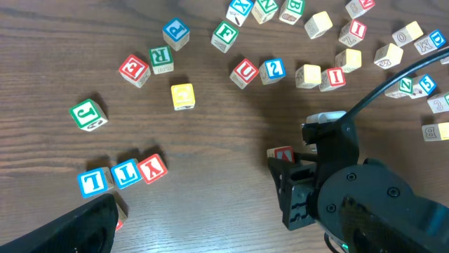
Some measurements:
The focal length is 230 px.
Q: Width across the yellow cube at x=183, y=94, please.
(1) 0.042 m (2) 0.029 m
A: (2)
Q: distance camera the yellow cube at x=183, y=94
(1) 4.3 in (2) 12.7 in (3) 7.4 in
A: (2)
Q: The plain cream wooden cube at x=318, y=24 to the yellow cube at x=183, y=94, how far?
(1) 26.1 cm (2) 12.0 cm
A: (1)
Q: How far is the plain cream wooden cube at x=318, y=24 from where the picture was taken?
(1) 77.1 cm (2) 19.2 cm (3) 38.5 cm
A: (3)
